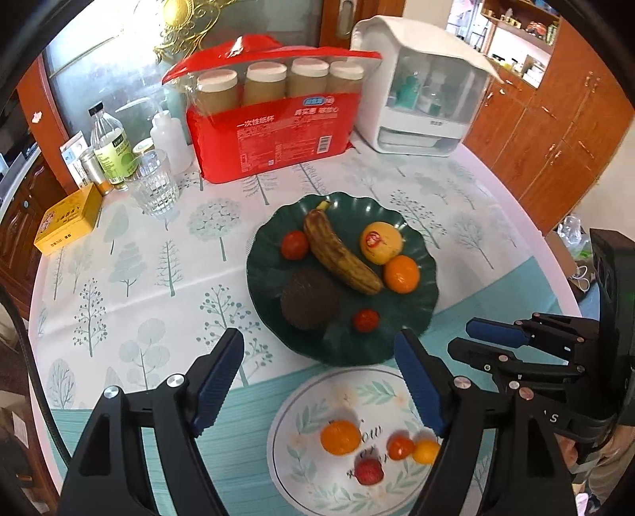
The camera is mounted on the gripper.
Operator: Which object has the greater depth, the dark rough-skinned fruit at [309, 300] or the tree-printed cloth at [139, 254]?
(A) the tree-printed cloth
(B) the dark rough-skinned fruit
Robot: A
Operator: Depth comparison between the spot at [504, 135] and the red sticker at [373, 239]: which is farther?
(A) the red sticker at [373, 239]
(B) the spot at [504, 135]
Robot: B
Operator: How far does the small tomato at [295, 245] lie from the point of view of this shot?
(A) 29 cm
(B) 53 cm
Robot: A
Operator: Calculate the distance from the spot at [504, 135] to the dark green scalloped plate at [420, 254].
(A) 39 cm
(B) 110 cm
(C) 185 cm
(D) 65 cm
Robot: C
Operator: Estimate how far from the lens the red bumpy fruit at [369, 471] is.
(A) 18 cm
(B) 28 cm
(C) 43 cm
(D) 11 cm
Robot: A
Operator: Checking: how far is the orange at [401, 274] from my camera right now?
(A) 28 cm
(B) 14 cm
Robot: A
Operator: Distance, the red sticker at [373, 239] to the white leaf-patterned plate at [301, 401]?
(A) 14 cm
(B) 20 cm
Robot: B
